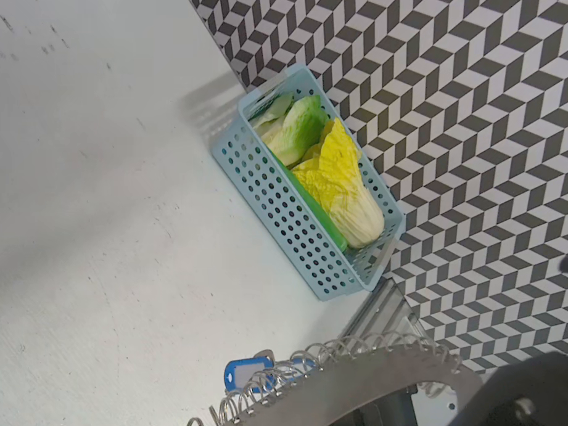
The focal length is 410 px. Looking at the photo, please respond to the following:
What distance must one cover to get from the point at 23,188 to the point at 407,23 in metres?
0.505

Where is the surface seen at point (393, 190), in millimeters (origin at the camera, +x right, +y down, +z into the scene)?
(165, -26, 709)

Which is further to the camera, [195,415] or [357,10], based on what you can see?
[357,10]

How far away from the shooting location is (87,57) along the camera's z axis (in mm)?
531

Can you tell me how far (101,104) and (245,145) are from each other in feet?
0.611

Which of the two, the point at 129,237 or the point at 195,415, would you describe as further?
the point at 129,237

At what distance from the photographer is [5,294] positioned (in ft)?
1.114

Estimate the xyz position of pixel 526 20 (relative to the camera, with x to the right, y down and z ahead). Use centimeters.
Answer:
(25.9, -19.2, 56.4)

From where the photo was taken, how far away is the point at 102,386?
1.198 ft

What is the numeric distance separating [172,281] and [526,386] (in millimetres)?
401

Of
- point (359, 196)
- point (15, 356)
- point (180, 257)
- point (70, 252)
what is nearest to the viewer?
point (15, 356)

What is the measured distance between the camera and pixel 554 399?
0.121 metres

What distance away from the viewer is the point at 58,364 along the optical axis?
1.131 ft

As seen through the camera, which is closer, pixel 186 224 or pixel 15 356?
pixel 15 356

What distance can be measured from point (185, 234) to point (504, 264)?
47.2 cm

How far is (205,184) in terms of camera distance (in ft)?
1.911

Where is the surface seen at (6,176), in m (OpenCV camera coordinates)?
(-0.280, -0.037, 0.391)

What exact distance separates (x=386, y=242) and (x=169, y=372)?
39.0 centimetres

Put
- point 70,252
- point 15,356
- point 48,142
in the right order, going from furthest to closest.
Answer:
point 48,142 > point 70,252 > point 15,356

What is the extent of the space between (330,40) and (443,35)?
141mm

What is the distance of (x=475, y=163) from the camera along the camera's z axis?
0.642 meters

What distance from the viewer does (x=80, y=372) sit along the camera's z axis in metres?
0.356

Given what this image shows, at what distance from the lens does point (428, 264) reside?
2.389 ft
